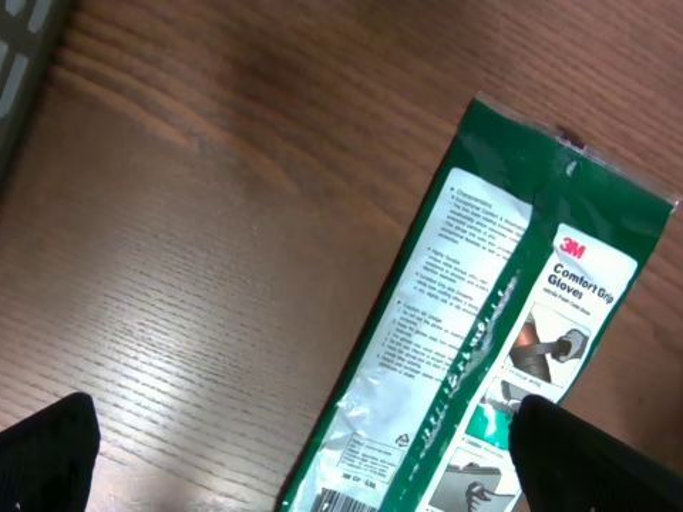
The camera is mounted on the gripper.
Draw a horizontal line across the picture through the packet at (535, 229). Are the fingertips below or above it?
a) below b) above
a)
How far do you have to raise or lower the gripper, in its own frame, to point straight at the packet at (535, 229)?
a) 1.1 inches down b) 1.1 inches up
a)
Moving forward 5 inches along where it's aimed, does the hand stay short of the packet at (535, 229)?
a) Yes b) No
a)
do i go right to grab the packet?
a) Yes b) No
a)
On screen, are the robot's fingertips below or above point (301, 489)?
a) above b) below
a)
